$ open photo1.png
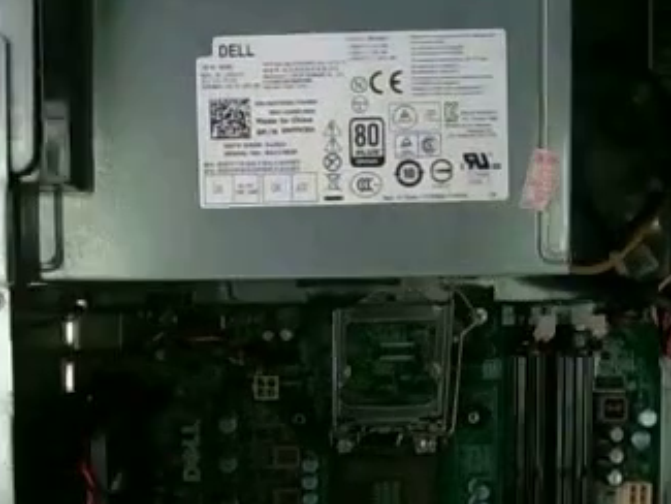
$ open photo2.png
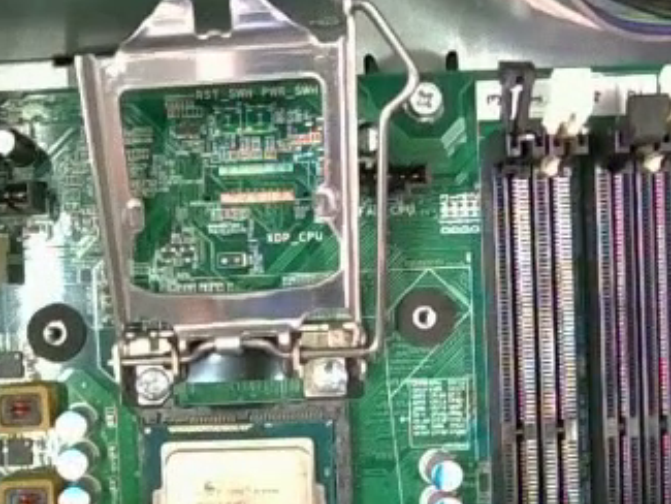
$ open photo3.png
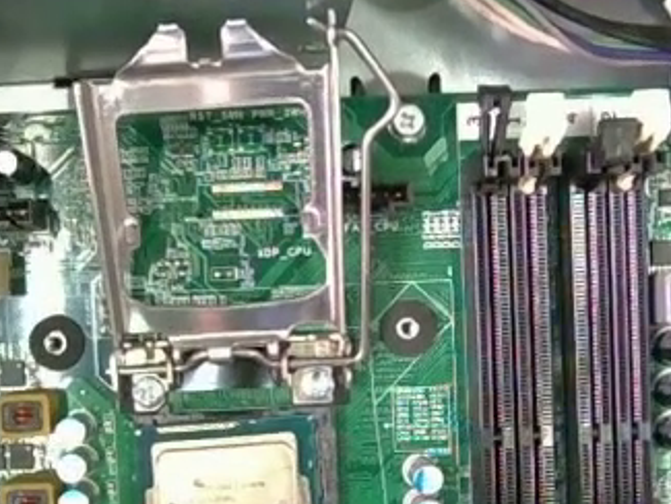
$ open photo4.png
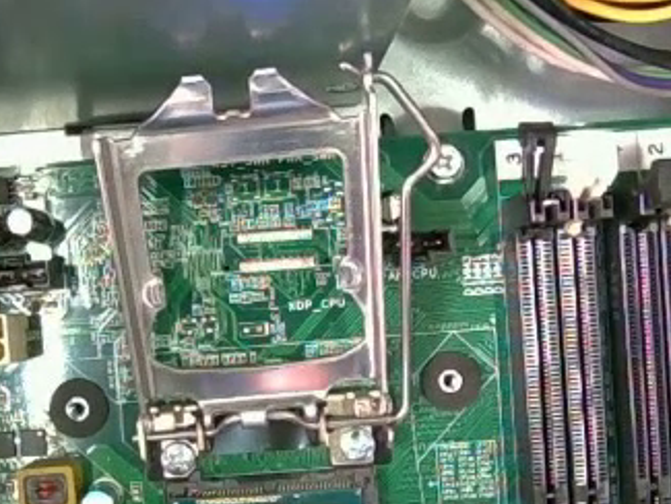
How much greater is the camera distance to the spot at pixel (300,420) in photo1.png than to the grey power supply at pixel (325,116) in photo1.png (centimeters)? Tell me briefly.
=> By about 13.5 cm.
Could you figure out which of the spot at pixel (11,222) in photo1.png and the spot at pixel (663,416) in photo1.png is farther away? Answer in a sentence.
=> The spot at pixel (663,416) in photo1.png is further away.
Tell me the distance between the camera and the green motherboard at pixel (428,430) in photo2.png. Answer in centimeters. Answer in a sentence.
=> I'd say 16.8 cm.
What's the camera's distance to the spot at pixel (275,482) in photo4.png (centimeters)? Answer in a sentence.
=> The spot at pixel (275,482) in photo4.png sits about 15.8 cm away.
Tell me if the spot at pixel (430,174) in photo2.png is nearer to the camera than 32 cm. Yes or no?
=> Yes
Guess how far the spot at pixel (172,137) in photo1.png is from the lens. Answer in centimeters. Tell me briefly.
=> Roughly 20.7 cm.
